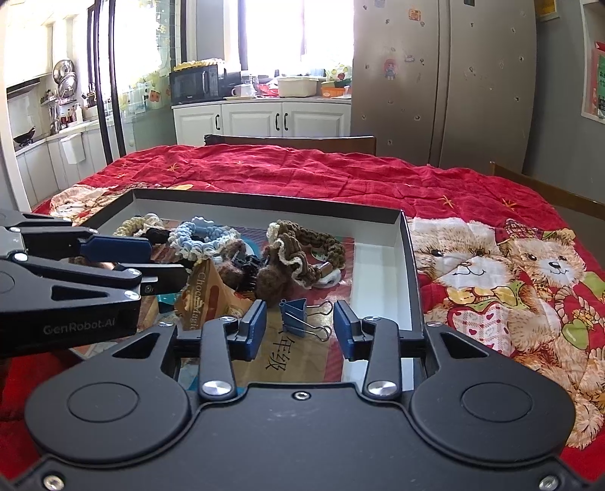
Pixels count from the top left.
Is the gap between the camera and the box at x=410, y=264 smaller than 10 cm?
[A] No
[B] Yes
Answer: A
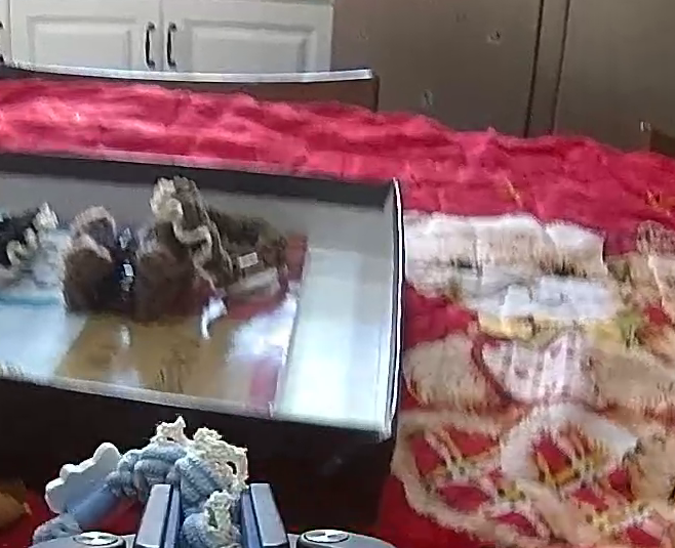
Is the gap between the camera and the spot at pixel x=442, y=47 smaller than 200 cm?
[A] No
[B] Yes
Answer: B
